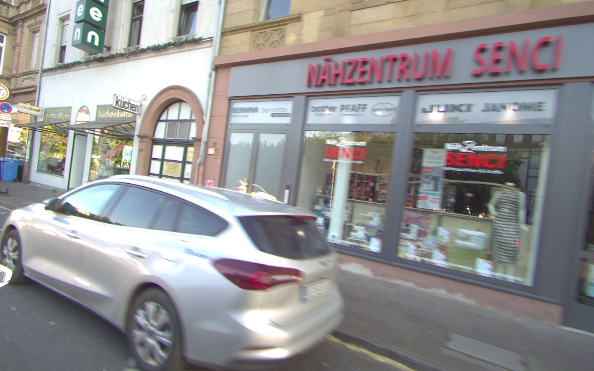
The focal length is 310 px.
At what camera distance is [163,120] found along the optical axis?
9920mm

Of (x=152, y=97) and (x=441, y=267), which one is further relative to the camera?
(x=152, y=97)

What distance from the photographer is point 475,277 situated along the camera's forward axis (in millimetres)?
5086

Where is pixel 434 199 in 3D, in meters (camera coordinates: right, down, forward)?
(2.76, 0.11, 6.18)

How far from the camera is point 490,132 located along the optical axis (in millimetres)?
5140

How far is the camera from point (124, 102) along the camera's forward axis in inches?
382

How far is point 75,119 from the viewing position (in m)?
12.6

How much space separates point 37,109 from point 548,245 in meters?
18.6

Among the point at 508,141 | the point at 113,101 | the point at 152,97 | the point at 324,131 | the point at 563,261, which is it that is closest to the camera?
the point at 563,261

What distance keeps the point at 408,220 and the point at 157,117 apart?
8285mm

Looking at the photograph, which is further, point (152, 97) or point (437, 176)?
point (152, 97)

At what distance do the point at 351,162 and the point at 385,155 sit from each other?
3414 mm

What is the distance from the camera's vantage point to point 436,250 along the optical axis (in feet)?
18.9

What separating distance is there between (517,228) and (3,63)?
24.2 m

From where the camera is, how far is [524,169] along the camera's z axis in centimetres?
1044

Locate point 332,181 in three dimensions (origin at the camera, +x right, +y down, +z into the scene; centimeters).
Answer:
(105, -37, 937)

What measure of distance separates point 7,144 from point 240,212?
71.1 ft

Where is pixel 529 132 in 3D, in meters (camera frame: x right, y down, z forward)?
(3.67, -0.94, 4.85)

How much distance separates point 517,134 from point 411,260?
2777 millimetres

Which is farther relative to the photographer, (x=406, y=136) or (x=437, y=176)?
(x=437, y=176)

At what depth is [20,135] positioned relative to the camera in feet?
56.5

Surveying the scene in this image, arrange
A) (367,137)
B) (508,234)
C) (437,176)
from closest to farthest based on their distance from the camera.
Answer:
(508,234) < (437,176) < (367,137)

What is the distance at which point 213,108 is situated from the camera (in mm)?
8433
